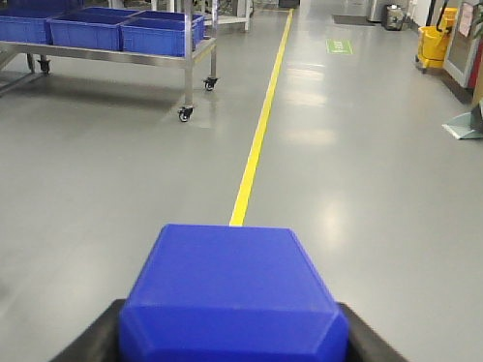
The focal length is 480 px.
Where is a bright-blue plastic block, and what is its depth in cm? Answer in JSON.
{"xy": [230, 318], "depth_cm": 9.7}
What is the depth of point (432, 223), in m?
2.145
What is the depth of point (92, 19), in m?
3.270
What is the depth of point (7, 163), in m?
2.464
